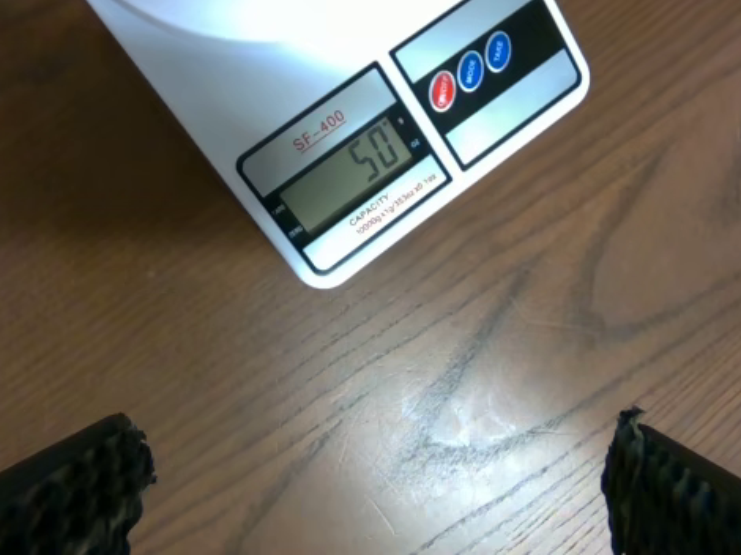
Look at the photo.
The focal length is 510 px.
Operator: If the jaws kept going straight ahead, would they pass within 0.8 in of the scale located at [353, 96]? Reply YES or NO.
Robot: NO
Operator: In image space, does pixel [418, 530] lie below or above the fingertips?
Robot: In the picture, pixel [418, 530] is below the fingertips.
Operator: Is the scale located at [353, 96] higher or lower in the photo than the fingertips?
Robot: The scale located at [353, 96] is higher in the photo.
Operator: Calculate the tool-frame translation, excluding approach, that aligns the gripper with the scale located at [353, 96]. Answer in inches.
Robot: Shift 0.4 in to the left and 1.8 in up.
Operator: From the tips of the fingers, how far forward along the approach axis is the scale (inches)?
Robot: Estimated 5.3 in.
